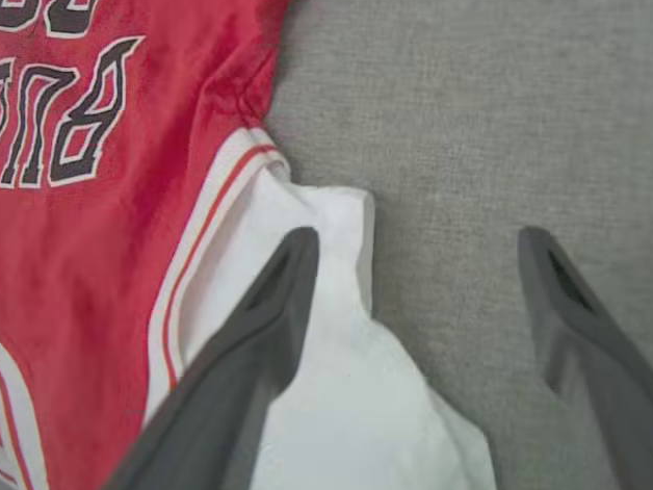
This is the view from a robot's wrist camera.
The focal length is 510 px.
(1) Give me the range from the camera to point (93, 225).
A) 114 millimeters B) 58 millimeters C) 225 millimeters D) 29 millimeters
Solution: C)
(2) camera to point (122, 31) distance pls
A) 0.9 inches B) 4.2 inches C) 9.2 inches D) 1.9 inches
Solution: C)
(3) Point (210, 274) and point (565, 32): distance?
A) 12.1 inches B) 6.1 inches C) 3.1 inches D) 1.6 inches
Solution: B)
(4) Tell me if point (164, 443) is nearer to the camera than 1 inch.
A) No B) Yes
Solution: A)
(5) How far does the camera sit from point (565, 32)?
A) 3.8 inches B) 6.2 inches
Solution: B)
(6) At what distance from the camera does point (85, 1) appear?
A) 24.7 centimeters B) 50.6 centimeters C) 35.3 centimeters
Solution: A)
